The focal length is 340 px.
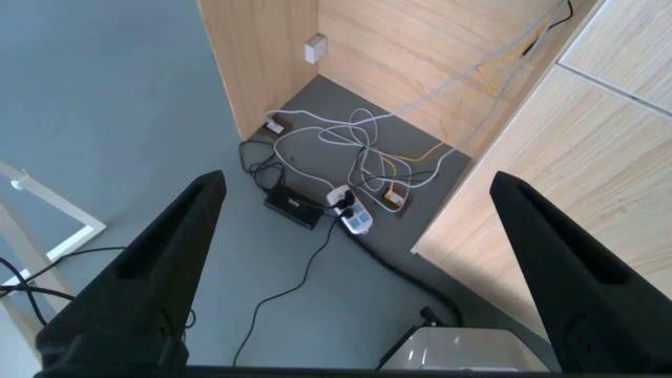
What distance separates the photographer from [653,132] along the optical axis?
443 mm

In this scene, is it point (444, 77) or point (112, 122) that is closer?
point (444, 77)

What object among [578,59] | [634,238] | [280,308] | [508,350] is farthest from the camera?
[280,308]

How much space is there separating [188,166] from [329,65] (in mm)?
628

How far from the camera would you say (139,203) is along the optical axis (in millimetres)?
1079

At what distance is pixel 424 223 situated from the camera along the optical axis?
1.13m

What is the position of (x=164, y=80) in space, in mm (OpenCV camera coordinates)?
(-651, -442, 1316)

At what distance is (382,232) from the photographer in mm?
1110

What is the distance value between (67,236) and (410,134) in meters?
1.13

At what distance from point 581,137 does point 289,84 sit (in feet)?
3.17

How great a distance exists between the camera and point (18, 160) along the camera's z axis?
1.11 meters

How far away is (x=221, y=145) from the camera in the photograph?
1.21 m

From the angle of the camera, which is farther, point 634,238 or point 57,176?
point 57,176

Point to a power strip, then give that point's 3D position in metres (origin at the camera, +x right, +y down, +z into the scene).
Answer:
(352, 215), at (0.052, 0.062, 1.110)

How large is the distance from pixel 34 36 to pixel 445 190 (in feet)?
5.53

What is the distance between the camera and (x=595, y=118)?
1.540 ft

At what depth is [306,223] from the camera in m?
1.08

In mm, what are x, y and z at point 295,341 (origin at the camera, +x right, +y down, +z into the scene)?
(-109, 394, 946)
